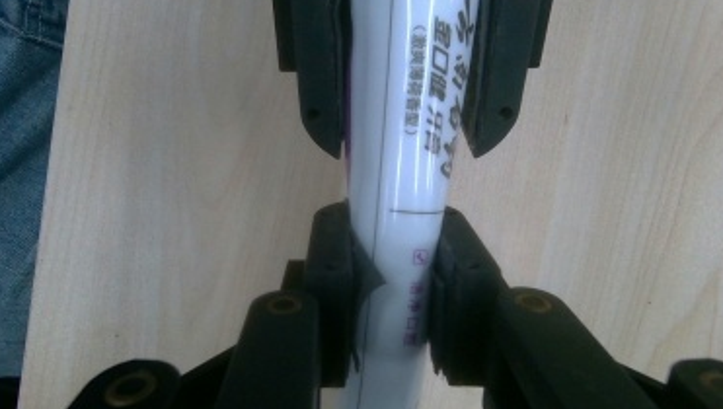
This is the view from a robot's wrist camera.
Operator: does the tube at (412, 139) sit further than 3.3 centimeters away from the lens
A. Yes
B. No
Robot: A
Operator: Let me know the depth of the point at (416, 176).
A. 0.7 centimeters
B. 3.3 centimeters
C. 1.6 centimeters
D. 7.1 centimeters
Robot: D
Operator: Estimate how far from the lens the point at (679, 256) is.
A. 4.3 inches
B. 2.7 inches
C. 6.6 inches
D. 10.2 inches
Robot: C
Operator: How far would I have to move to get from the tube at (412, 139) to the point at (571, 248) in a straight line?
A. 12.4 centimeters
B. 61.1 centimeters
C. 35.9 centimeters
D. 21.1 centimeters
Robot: A
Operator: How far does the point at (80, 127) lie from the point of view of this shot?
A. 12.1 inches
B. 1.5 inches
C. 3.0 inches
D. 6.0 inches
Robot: D
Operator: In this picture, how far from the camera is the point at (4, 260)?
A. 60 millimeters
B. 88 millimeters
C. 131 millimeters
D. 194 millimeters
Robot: D
